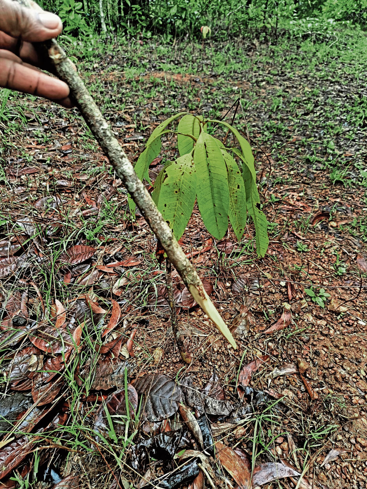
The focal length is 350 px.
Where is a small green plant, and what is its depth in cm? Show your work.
Position in the image: (205, 180)
Endpoints: (154, 129), (268, 242)
Span in pixels = √((268 − 154)² + (242 − 129)²) = 161 px
Physical span ≈ 27.5 cm
Depth = focal length × physical span / span in pixels = 350 × 27.5 / 161 = 59.8 cm
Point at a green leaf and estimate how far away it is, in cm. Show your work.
Position in the image: (212, 184)
Endpoints: (205, 133), (218, 238)
Span in pixels = √((218 − 205)² + (238 − 133)²) = 106 px
Physical span ≈ 17.6 cm
Depth = focal length × physical span / span in pixels = 350 × 17.6 / 106 = 58.1 cm
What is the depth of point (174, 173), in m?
0.58
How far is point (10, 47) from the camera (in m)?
0.64
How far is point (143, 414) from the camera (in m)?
0.73
